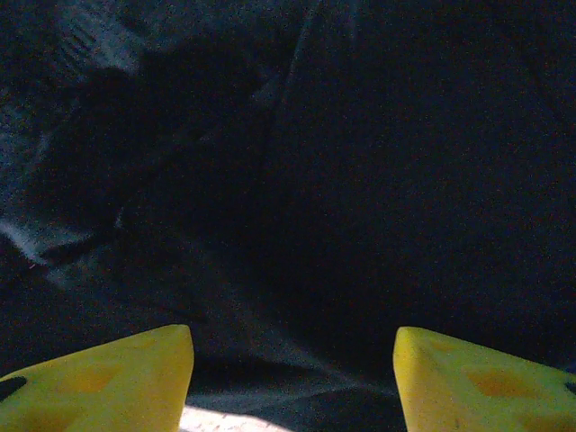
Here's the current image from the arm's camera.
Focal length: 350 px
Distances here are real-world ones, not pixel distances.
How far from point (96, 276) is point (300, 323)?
~8.1 centimeters
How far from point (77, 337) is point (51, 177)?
~6.4 centimeters
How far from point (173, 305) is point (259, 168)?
~6.4 centimeters
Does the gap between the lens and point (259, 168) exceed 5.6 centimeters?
yep
